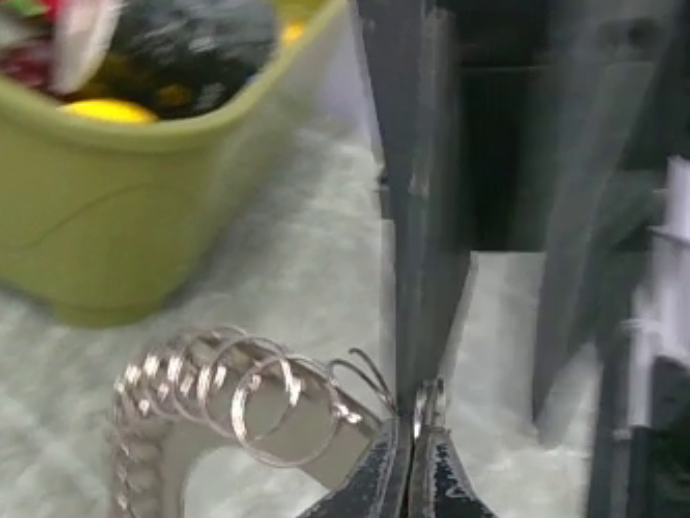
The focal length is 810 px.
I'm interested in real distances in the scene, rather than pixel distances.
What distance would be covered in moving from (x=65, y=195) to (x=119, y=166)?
0.036 meters

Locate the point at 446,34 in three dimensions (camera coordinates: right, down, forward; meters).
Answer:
(0.022, -0.048, 0.178)

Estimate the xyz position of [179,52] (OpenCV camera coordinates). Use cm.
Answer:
(-9.2, -11.6, 49.1)

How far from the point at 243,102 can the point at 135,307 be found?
0.154 m

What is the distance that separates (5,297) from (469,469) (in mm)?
307

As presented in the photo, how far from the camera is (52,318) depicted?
0.519 m

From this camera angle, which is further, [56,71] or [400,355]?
[56,71]

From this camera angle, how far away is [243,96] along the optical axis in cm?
44.3

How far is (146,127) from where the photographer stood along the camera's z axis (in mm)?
402

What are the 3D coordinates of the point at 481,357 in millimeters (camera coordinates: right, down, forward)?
(102, 73, 595)

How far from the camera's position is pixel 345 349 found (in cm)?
56.6

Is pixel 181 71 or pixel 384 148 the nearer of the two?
pixel 384 148

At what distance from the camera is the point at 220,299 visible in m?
0.567

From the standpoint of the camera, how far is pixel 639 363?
0.641 m

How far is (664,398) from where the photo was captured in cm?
60.3

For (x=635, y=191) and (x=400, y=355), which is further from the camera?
(x=635, y=191)

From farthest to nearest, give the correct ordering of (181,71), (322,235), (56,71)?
(322,235) > (56,71) > (181,71)

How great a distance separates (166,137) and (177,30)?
109 millimetres

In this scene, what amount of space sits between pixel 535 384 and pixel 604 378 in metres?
0.511

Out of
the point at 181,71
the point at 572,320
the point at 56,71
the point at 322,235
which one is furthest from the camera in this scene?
the point at 322,235

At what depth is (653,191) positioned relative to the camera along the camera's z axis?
0.622 ft

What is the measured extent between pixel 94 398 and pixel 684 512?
39.0cm

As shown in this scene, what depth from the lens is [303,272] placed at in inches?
24.02
